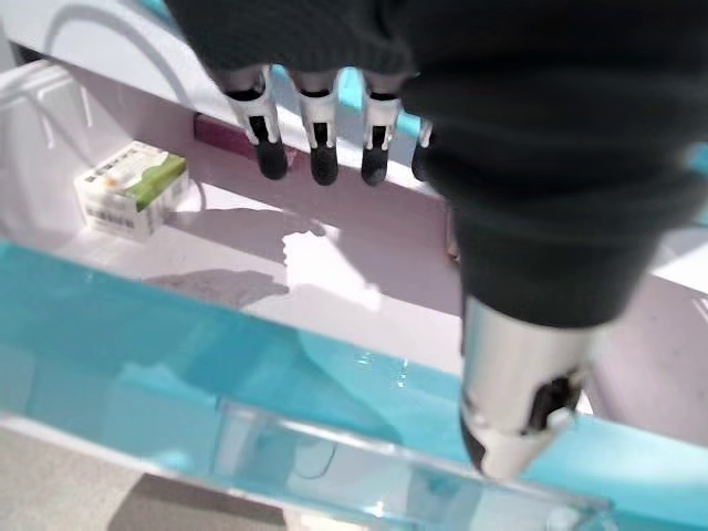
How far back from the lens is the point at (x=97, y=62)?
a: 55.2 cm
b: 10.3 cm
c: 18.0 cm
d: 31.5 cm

c

